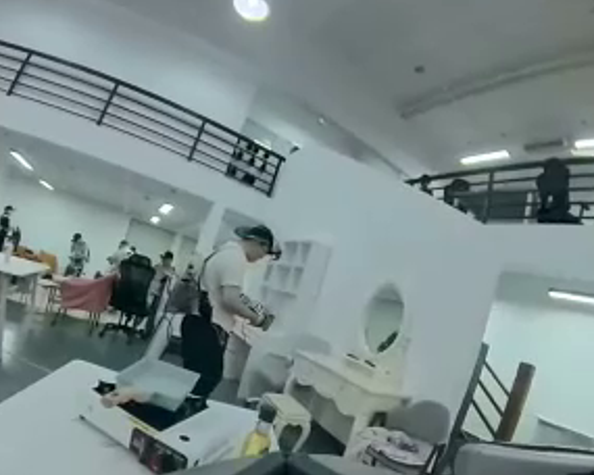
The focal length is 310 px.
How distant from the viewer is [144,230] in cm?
531.1

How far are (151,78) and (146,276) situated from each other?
3.106 m

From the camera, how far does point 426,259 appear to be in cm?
247.4

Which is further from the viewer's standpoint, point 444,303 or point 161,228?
point 161,228

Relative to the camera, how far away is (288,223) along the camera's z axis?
4362mm

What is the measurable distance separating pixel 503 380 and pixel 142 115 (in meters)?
6.150

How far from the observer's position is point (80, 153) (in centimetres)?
397.4

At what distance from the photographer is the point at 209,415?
66.6cm

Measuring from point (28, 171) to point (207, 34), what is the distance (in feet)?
12.416

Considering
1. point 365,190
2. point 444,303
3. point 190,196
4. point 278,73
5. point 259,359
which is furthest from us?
point 278,73

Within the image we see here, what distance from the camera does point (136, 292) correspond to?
12.226ft

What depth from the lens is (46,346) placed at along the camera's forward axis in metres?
2.416

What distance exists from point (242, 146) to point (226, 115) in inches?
23.50

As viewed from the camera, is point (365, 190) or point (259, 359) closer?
point (259, 359)

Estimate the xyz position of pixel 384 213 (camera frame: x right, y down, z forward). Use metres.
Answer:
(0.841, -0.243, 3.043)

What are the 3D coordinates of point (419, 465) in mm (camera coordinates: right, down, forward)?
(747, 1287, 1462)

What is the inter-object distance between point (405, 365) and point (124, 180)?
4700 mm

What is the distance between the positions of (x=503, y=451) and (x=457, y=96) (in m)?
6.533

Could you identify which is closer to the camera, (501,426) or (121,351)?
(501,426)

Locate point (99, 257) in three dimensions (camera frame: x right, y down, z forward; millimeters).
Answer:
(-3369, 228, 4822)

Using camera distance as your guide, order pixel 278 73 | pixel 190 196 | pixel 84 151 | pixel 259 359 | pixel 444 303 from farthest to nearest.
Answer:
pixel 278 73
pixel 190 196
pixel 84 151
pixel 259 359
pixel 444 303

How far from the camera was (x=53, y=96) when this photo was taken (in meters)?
3.787

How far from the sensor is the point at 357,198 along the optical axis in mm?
3440
